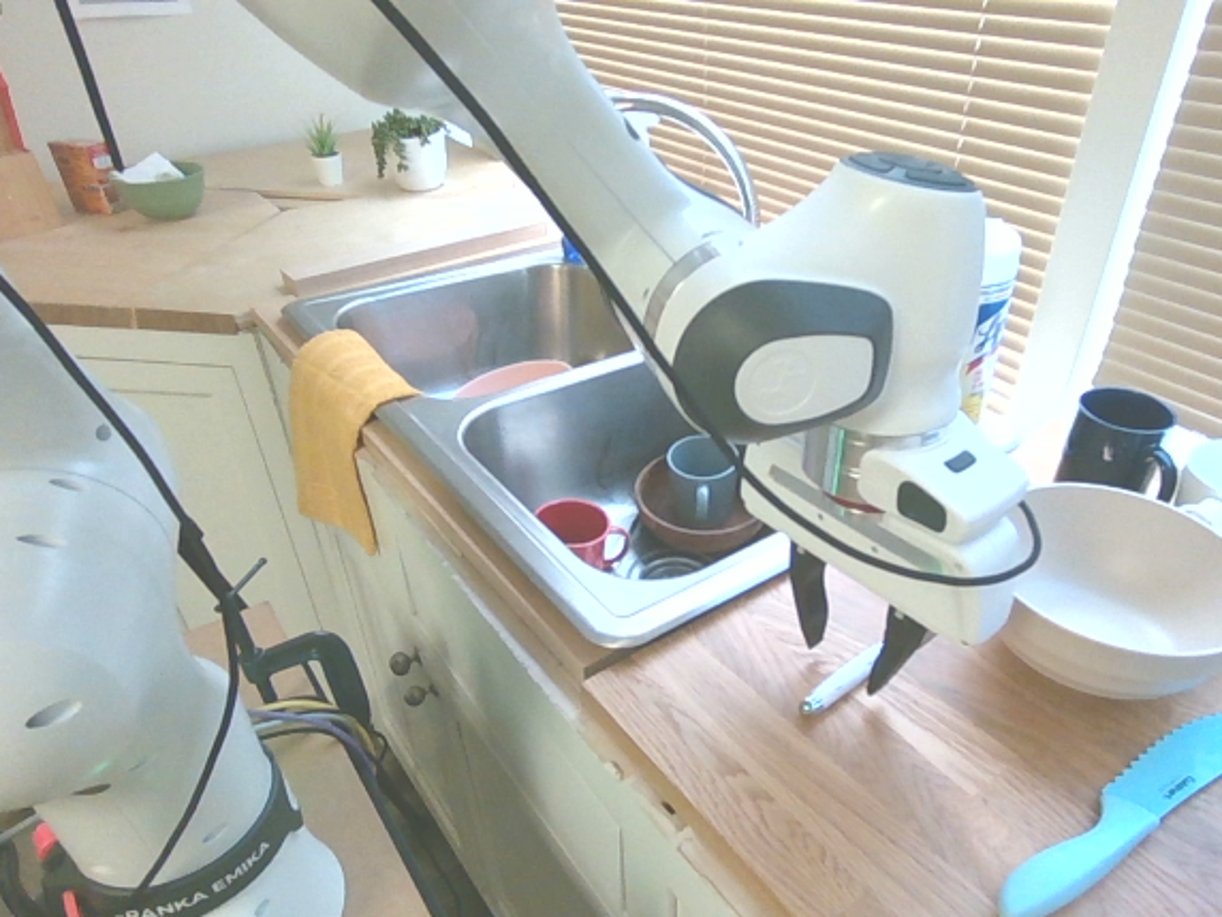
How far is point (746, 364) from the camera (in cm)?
38.4
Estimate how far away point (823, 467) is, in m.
0.482
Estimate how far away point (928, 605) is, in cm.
49.5
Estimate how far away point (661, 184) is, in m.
0.459
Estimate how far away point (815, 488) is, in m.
0.540
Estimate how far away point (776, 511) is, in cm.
57.8
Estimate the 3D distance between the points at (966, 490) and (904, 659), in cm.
15.2
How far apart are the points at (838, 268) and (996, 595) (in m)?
0.203
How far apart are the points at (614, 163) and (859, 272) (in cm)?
14.3
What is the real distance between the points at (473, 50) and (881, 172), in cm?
19.0
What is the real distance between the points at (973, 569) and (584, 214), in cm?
28.0
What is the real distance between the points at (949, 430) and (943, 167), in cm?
13.6
